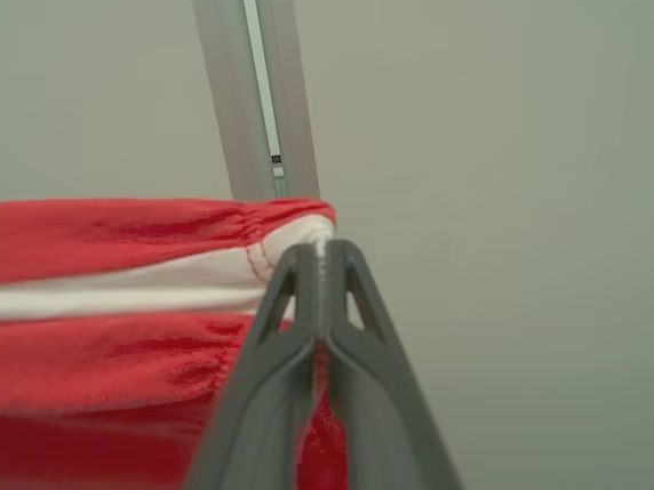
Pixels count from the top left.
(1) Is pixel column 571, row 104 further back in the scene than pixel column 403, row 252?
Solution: no
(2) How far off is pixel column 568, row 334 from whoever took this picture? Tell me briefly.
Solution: Its depth is about 46.8cm.
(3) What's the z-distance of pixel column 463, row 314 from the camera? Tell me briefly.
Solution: Pixel column 463, row 314 sits about 48.2cm away.
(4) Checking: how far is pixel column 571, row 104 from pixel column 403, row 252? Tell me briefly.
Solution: That's roughly 16.9cm.
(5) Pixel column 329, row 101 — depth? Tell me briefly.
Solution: I'd say 44.2cm.
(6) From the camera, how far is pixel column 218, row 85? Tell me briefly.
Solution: I'd say 44.8cm.
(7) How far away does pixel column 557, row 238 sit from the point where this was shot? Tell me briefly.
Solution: It's roughly 44.4cm from the lens.
